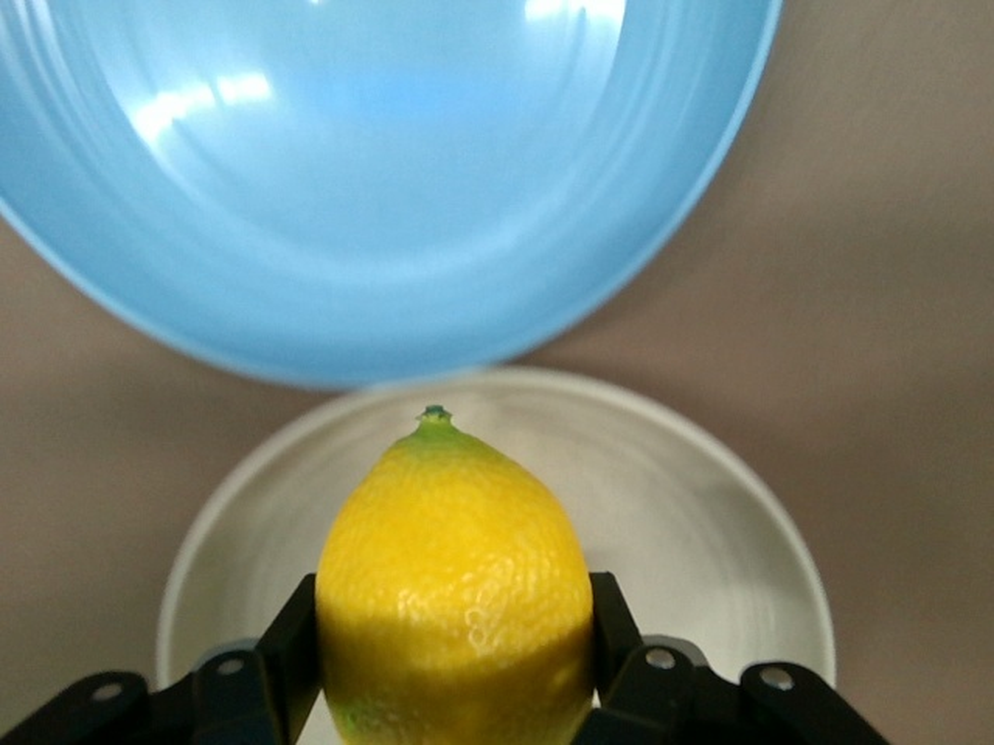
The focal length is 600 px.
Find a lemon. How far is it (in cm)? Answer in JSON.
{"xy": [454, 598], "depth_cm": 11.2}
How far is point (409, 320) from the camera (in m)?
0.17
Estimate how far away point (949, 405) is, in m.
0.18
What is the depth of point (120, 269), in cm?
15.2
